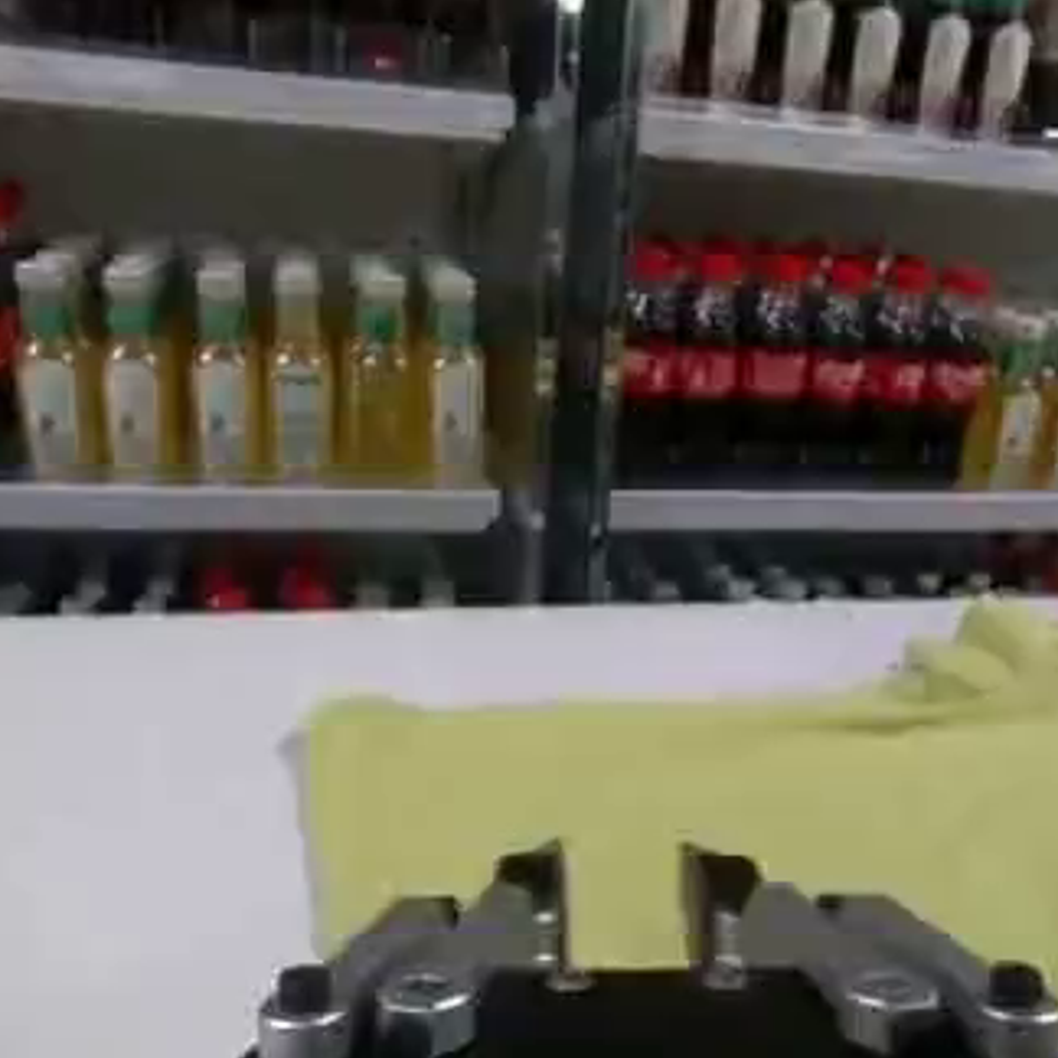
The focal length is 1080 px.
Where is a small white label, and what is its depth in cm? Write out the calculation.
Pixel: (135, 383)
Edges: (132, 360), (132, 475)
Size in the image = 475 − 360 = 115 px
Real size ≈ 10.3 cm
Depth = focal length × real size ÷ size in the image = 1080 × 10.3 ÷ 115 = 96.7 cm
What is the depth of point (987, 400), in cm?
118.9
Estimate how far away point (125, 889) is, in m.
0.316
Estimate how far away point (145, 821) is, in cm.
35.2
